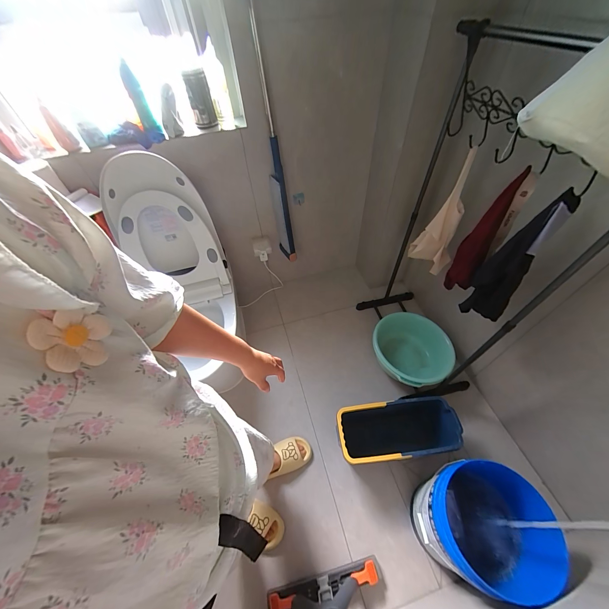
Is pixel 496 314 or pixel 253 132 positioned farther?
pixel 253 132

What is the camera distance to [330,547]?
99.7cm

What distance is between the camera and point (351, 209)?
4.896 feet

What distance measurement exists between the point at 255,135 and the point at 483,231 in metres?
0.917

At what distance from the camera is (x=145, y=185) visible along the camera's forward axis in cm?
101.5

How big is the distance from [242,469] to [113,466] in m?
0.265

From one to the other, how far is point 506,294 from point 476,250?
0.166 m

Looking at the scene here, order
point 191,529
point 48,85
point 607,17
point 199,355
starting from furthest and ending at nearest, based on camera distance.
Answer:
1. point 48,85
2. point 607,17
3. point 199,355
4. point 191,529

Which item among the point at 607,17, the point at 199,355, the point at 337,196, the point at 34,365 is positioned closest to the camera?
the point at 34,365

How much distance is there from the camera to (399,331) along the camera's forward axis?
1.383 m

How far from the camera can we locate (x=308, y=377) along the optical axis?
139.3 centimetres

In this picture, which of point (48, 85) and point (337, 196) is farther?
point (337, 196)

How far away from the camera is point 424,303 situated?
5.423ft

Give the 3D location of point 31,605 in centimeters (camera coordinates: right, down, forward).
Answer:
(-14.6, 16.1, 14.1)

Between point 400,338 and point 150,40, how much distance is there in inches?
58.43

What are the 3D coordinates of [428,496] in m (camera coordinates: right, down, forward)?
(0.422, 0.655, 0.898)

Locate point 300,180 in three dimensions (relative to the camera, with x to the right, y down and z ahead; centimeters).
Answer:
(-1.7, -60.3, 128.1)

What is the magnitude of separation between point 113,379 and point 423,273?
1660 mm

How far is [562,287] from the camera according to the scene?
817 millimetres

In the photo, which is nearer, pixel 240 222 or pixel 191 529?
pixel 191 529

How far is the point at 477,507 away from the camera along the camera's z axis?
0.855 meters

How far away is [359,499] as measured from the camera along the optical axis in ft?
3.542

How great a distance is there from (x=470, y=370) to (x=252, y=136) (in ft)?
4.791
